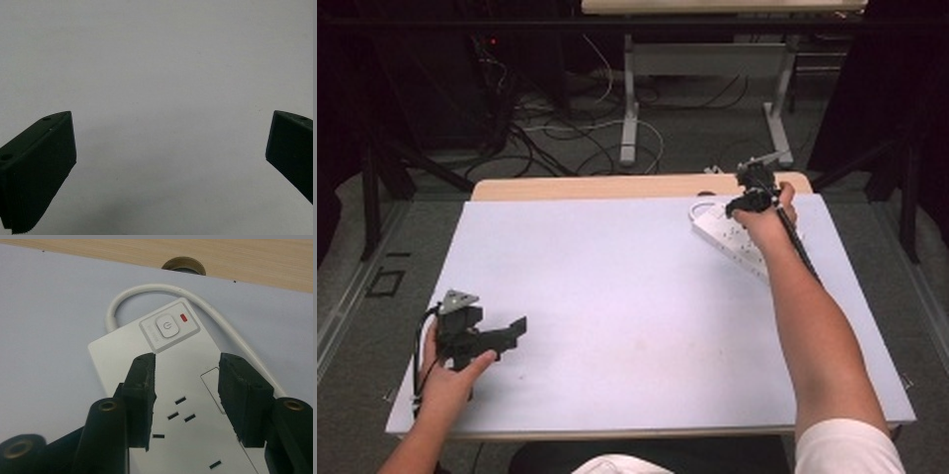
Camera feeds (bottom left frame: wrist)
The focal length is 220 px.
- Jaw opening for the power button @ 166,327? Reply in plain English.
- 12 mm, roughly.
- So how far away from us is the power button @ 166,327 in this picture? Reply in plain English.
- Roughly 158 mm.
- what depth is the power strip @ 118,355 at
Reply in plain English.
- 156 mm or so.
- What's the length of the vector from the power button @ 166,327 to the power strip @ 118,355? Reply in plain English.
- Roughly 41 mm in a straight line.
